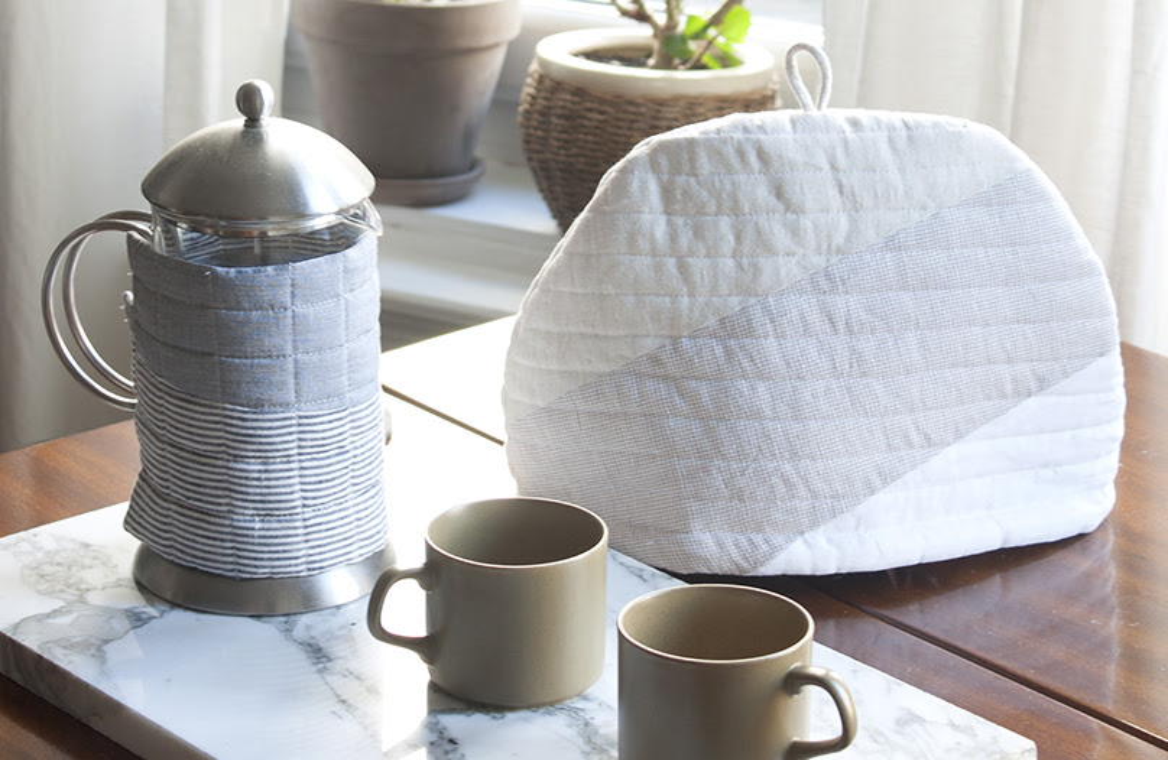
Operator: How much is the width of the french press at (246,367)? (Unit: m)
Robot: Around 0.124 metres.
Operator: Okay, and how long is the french press at (246,367)? (Unit: m)
Robot: Around 0.217 metres.
Operator: Roughly how long would you say the metal base of french press at (258,590) is? (Unit: m)
Robot: Around 0.098 metres.
